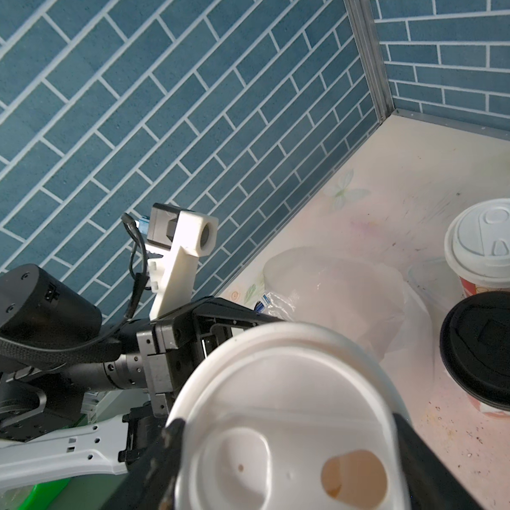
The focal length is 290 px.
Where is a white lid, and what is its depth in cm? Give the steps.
Position in the image: (276, 404)
Edges: (169, 417), (392, 415)
Apparent size = sqrt((392 - 169)^2 + (417 - 415)^2) = 223 px
Actual size: about 6.5 cm
Depth = focal length * actual size / apparent size = 290 * 6.5 / 223 = 8.5 cm
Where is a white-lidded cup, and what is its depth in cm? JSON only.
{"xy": [489, 264], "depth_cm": 25.5}
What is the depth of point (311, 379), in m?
0.086
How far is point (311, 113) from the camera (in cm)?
65.7
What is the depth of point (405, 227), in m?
0.527
